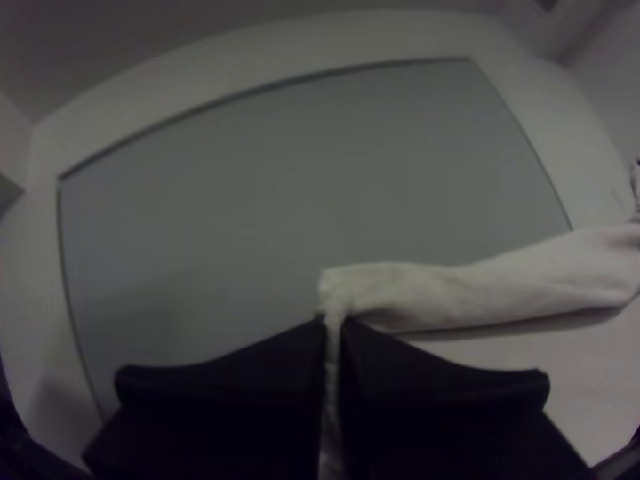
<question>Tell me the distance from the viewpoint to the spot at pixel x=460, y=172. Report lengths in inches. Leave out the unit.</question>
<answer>38.9</answer>
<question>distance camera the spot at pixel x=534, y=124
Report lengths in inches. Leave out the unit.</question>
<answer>43.6</answer>
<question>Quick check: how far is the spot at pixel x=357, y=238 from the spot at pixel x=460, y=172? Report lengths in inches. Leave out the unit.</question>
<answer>18.0</answer>
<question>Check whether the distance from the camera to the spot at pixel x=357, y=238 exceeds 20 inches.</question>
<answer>Yes</answer>
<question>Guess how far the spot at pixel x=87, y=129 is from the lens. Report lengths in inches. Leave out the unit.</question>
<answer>38.1</answer>
